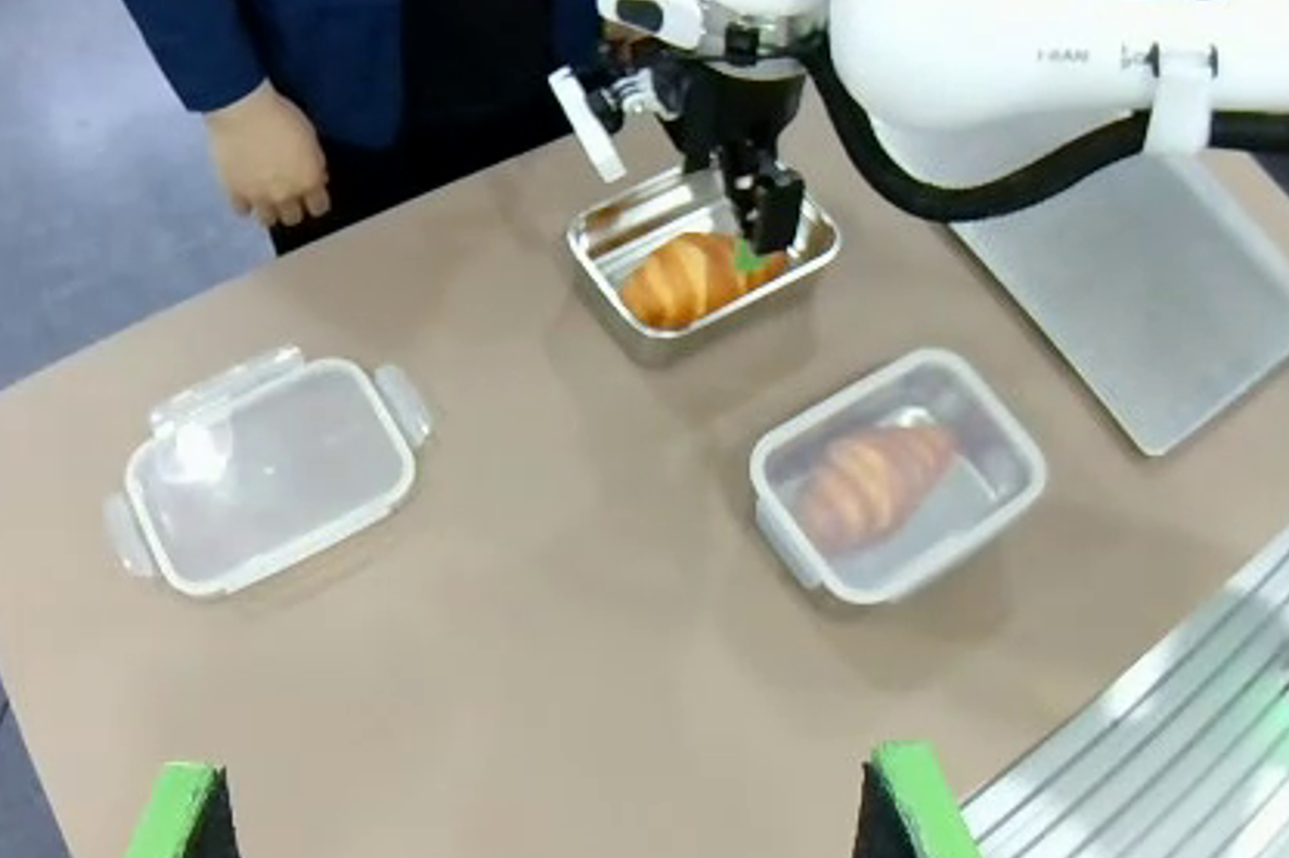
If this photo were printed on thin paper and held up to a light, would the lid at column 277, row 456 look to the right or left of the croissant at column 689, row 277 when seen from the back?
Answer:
right
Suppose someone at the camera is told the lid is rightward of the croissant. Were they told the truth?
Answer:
no
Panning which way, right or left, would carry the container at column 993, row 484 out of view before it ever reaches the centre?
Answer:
left
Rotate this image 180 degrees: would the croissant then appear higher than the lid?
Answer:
no
